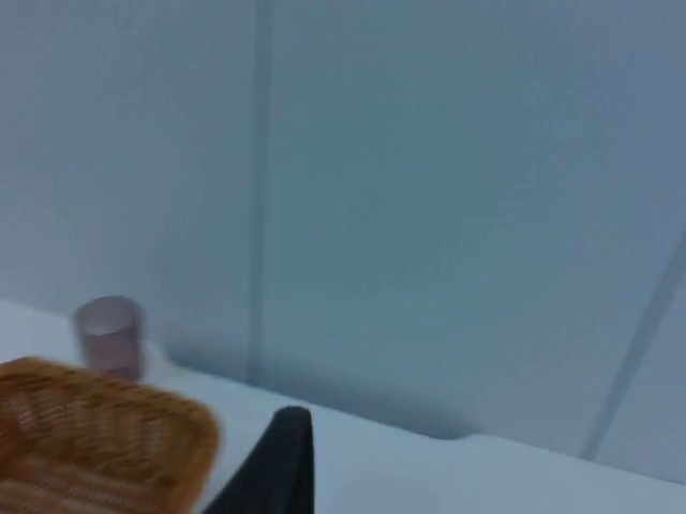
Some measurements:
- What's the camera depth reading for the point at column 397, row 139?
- about 0.586 meters
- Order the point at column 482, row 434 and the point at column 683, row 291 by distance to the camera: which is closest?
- the point at column 683, row 291
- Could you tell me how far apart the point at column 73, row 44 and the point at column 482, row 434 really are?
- about 0.598 meters
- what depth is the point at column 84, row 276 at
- about 0.817 meters
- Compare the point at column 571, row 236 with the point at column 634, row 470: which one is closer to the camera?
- the point at column 571, row 236
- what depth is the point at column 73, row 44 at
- about 0.641 meters
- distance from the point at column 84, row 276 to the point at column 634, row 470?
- about 0.680 meters
